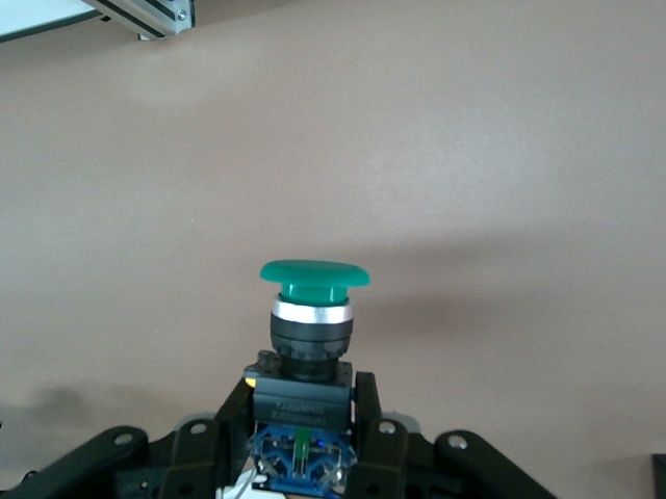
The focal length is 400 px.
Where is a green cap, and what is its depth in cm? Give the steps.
Position in the image: (315, 283)
Opposite edges: (281, 283), (368, 283)
Span in pixels = 368 − 281 = 87 px
Real span ≈ 3.1 cm
Depth = focal length × real span ÷ span in pixels = 400 × 3.1 ÷ 87 = 14.3 cm
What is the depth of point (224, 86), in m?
0.49
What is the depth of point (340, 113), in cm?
45.9
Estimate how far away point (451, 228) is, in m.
0.45
